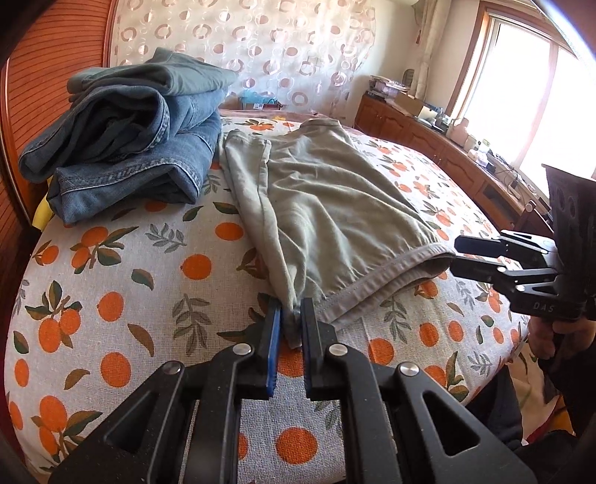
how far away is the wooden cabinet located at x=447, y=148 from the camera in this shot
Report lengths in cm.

118.8 cm

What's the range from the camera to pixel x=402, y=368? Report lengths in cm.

6.4 cm

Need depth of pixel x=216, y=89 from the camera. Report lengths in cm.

20.9 cm

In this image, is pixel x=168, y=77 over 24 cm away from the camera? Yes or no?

No

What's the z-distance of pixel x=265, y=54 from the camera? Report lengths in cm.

139.2 cm

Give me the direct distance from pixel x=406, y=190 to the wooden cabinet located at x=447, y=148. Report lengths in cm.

139.1 cm

